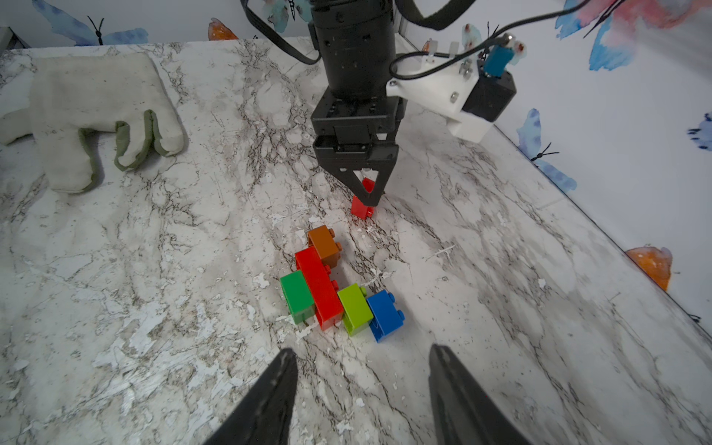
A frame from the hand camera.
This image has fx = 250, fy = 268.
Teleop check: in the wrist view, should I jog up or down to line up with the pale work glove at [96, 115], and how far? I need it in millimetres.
Up 59 mm

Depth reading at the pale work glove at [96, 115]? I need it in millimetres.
308 mm

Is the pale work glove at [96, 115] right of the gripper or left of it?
Left

